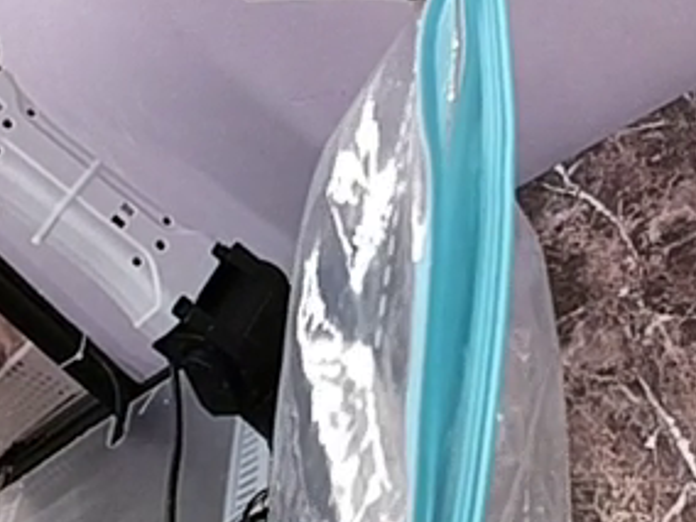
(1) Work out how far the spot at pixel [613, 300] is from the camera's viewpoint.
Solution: Estimated at 0.508m.
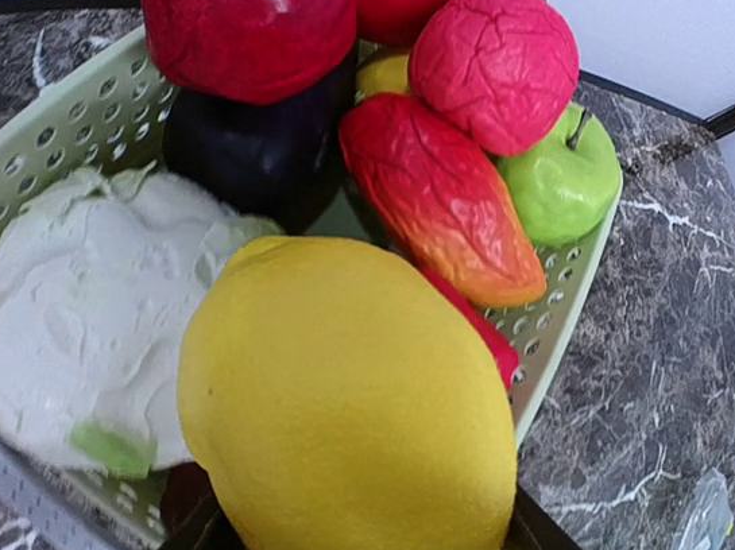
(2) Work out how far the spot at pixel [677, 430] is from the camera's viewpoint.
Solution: Estimated at 0.342m.
